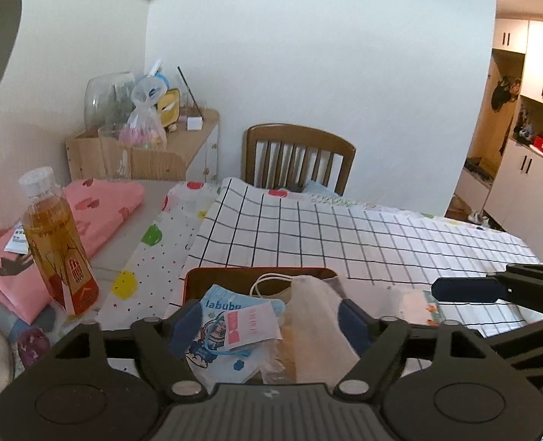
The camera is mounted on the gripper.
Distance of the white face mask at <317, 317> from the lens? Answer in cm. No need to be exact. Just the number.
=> 25
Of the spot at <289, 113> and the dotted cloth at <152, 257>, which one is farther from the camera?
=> spot at <289, 113>
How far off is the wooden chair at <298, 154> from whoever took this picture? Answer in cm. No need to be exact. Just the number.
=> 120
